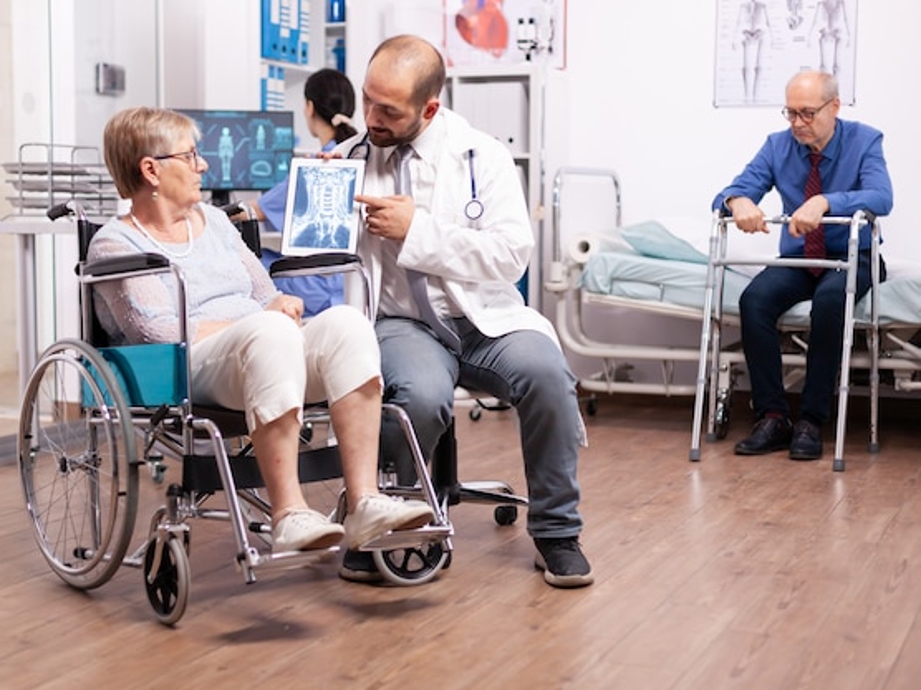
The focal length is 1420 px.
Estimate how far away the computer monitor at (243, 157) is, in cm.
433.2
